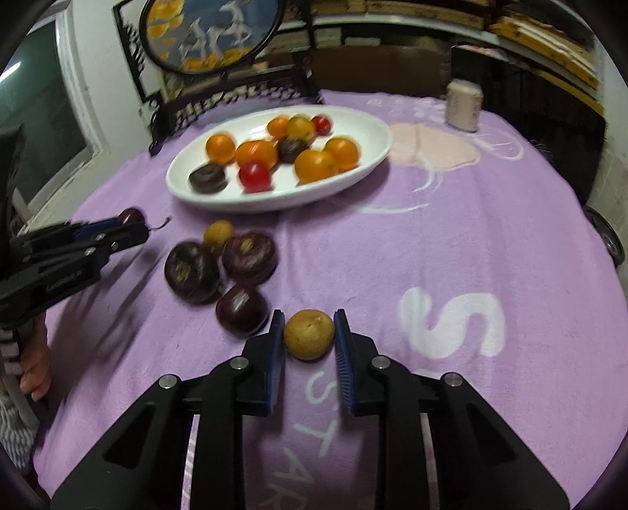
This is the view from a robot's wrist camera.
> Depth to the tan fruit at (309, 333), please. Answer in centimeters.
roughly 10.9 cm
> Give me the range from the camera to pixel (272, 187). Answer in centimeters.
roughly 22.0 cm
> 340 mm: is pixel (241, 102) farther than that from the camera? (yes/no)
yes
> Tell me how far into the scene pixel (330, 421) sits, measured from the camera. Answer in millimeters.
roughly 97 mm
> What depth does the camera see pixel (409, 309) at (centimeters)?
roughly 13.1 cm
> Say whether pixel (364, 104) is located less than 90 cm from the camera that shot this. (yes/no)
yes
